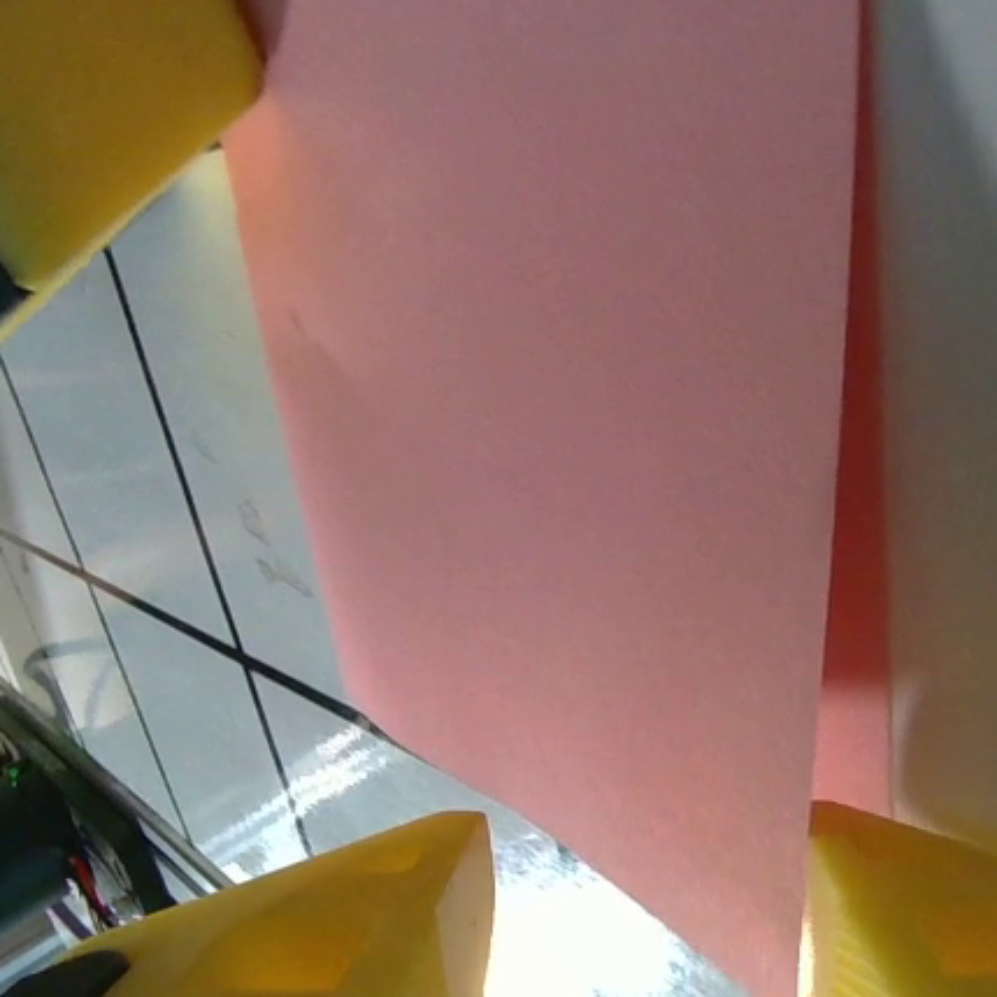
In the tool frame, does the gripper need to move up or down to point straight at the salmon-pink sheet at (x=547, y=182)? Up
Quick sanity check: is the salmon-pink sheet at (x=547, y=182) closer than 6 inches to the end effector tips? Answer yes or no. Yes
